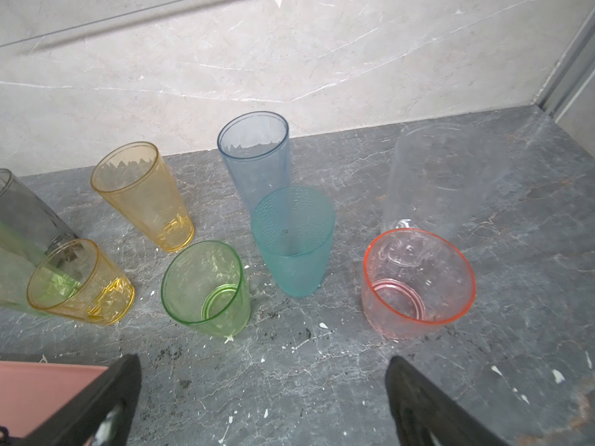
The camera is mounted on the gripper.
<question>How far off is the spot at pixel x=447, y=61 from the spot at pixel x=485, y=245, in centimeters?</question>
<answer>29.2</answer>
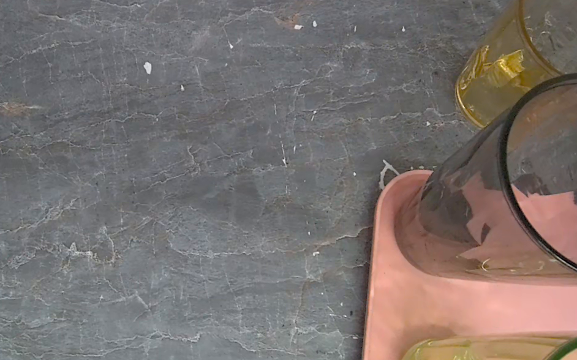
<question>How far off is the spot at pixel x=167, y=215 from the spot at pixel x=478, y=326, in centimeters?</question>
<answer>22.8</answer>
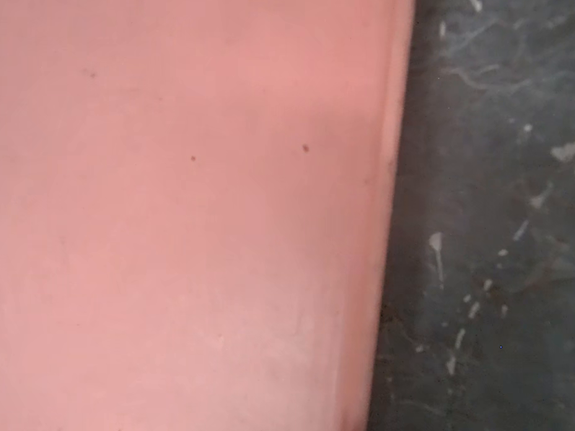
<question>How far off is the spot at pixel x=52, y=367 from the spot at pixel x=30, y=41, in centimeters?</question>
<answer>8.1</answer>
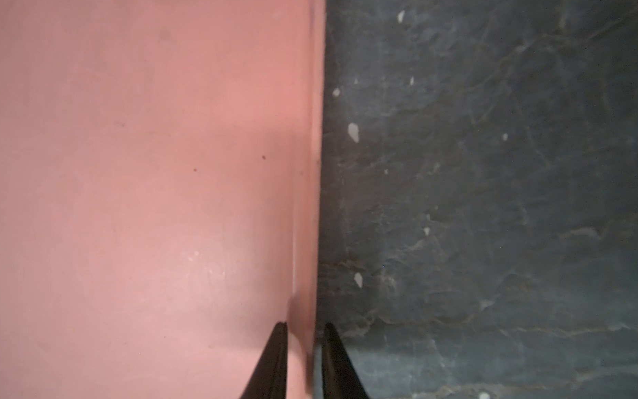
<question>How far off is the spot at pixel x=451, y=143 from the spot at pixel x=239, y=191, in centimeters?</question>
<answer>8.1</answer>
